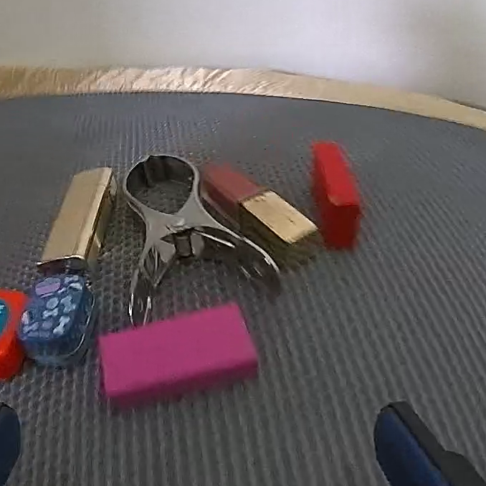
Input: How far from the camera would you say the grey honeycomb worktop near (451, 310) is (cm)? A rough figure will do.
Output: 22 centimeters
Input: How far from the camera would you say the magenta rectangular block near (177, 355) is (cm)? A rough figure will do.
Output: 19 centimeters
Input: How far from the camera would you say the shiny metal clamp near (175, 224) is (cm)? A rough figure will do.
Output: 24 centimeters
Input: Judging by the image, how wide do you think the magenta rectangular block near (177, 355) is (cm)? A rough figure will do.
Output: 4 centimeters
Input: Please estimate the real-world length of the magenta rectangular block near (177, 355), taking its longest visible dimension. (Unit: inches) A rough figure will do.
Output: 3 inches
